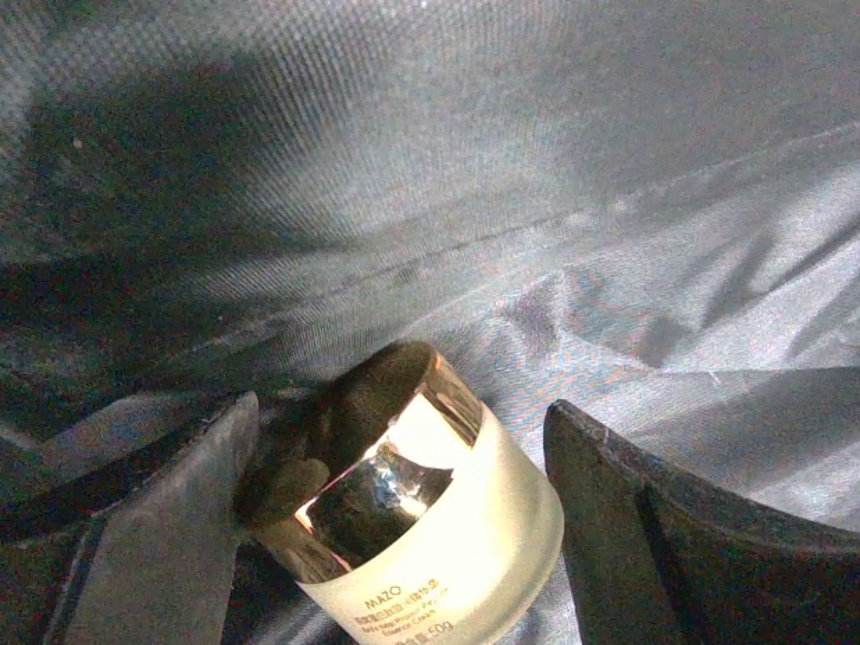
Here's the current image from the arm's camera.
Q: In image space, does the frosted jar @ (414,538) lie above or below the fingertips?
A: below
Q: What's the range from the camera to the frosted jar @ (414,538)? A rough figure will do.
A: 0.10 m
